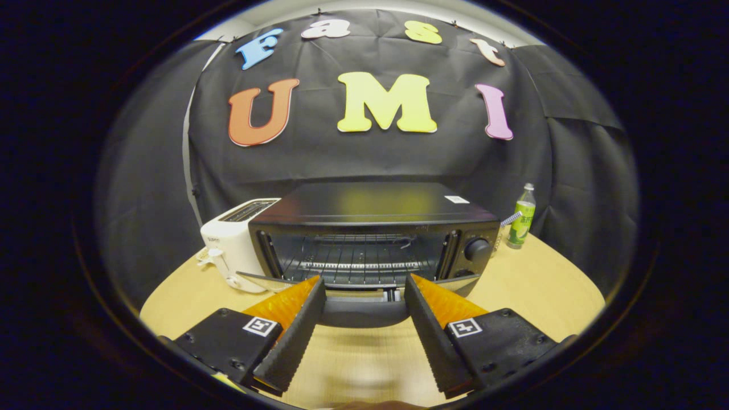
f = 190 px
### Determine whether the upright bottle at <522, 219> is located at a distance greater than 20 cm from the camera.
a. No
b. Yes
b. Yes

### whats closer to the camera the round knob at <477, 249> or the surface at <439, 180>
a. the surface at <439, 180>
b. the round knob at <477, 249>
b. the round knob at <477, 249>

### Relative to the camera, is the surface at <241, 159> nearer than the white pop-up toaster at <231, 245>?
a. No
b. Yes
a. No

